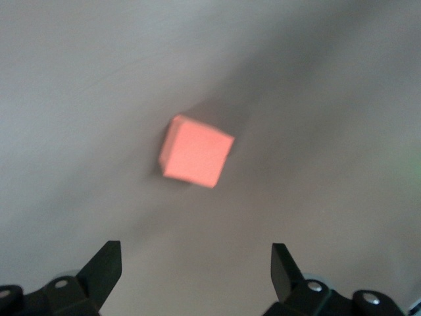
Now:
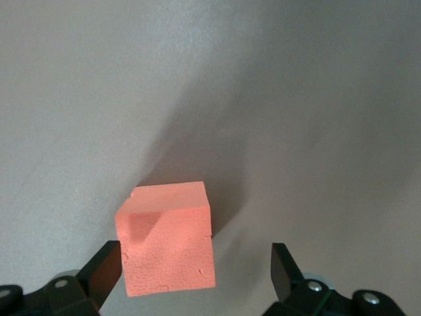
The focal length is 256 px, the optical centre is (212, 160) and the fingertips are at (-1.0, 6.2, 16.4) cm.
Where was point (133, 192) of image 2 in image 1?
[177, 116]
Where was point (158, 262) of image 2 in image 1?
[191, 159]
